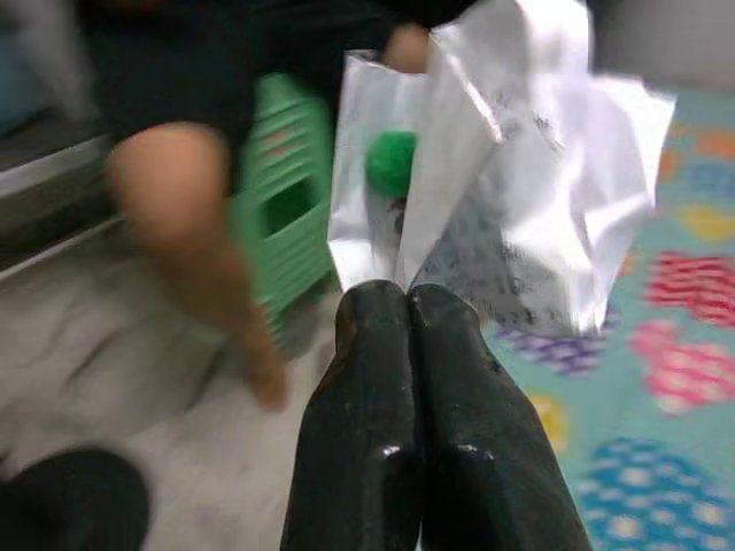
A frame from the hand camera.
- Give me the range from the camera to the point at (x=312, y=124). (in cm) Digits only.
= 90.1
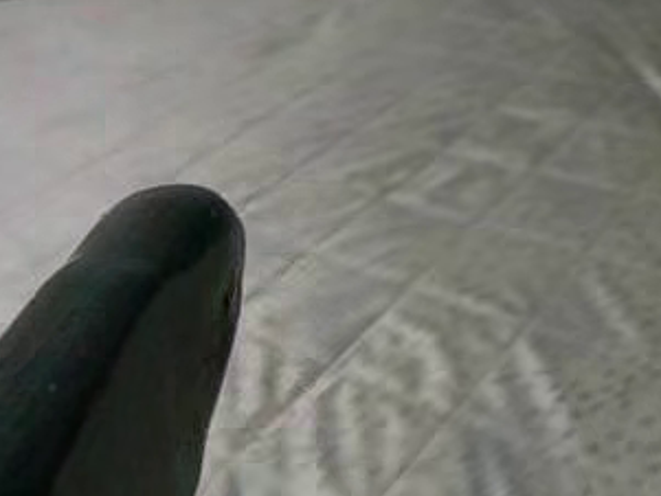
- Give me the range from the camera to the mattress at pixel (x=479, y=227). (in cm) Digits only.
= 71.7
